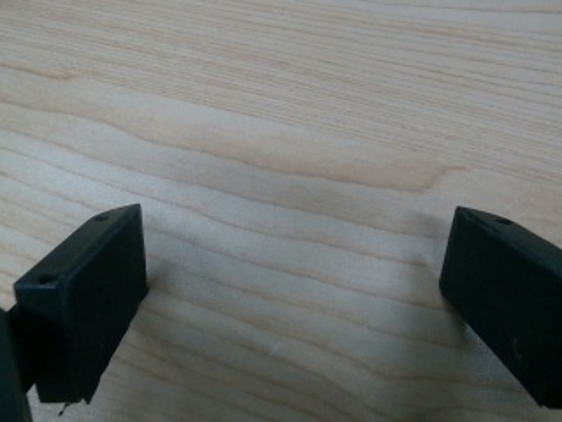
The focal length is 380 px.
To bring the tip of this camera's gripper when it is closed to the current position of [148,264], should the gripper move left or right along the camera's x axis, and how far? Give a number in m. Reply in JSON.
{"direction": "left", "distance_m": 0.038}

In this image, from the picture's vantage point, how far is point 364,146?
126 millimetres

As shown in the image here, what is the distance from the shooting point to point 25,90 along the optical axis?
13.0 cm

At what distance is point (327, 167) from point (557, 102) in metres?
0.087

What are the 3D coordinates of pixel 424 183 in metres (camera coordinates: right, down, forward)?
(0.044, -0.008, 0.121)

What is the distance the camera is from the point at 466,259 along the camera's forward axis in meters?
0.085

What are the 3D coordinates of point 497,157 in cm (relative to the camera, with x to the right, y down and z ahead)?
(6.9, -1.7, 12.7)

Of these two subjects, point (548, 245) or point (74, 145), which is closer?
point (548, 245)

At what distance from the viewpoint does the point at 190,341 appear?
0.095 meters

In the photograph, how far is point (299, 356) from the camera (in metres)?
0.096

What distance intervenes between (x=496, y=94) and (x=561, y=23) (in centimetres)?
5.2

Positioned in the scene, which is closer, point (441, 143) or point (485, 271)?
point (485, 271)

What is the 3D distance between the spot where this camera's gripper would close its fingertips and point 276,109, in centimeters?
4.5

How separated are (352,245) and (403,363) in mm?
33

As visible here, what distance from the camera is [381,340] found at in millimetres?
98

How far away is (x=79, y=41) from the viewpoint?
0.469 ft

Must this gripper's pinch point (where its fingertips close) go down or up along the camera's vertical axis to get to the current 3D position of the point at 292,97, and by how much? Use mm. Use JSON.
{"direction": "up", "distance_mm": 46}

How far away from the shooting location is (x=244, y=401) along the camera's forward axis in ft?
0.295

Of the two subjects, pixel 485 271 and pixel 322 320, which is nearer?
pixel 485 271

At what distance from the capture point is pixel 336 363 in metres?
0.095

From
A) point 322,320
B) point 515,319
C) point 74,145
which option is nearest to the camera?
point 515,319

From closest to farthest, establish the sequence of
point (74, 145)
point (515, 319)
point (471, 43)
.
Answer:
point (515, 319) → point (74, 145) → point (471, 43)

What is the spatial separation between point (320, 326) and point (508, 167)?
8.0cm

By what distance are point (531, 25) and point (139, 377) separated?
0.188 m

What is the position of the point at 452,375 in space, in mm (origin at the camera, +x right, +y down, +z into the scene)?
(42, 40, 96)

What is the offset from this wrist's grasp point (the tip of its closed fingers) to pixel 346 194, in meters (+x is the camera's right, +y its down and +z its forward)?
(0.018, -0.011, 0.005)
